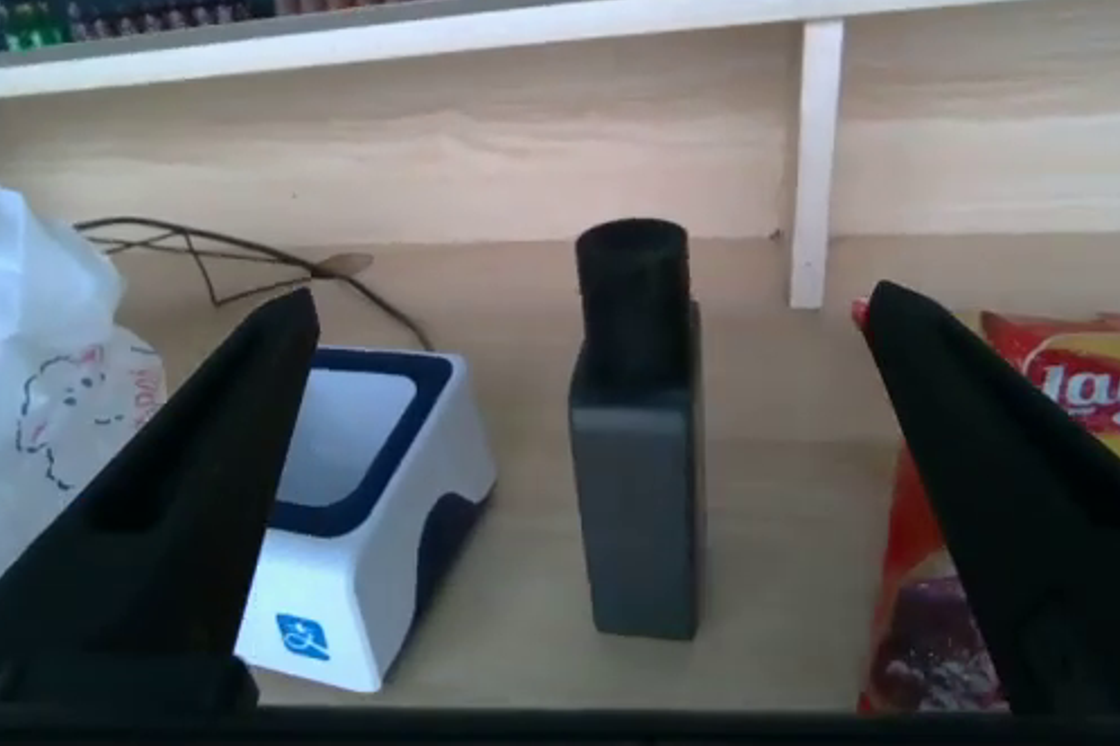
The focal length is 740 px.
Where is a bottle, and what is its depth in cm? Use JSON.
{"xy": [638, 465], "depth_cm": 21.8}
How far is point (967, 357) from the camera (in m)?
0.105
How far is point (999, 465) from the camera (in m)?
0.090
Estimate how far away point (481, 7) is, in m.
0.387
